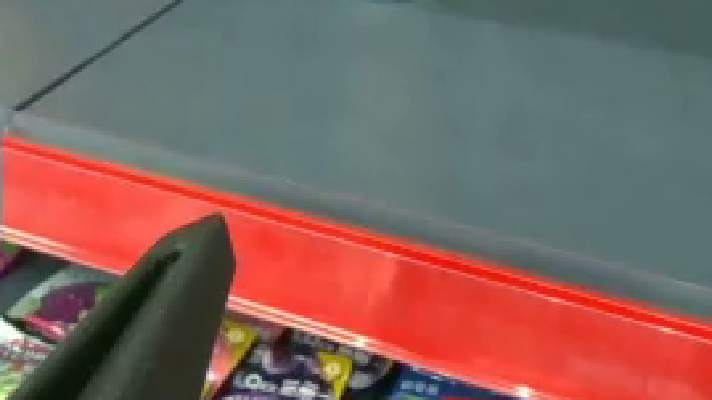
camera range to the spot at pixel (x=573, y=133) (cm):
30.9
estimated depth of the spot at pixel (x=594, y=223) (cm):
26.7
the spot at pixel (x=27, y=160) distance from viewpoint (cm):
33.9
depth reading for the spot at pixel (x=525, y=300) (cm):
25.6
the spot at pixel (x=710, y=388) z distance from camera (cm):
23.4
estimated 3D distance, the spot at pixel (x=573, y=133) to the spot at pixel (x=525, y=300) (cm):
8.1
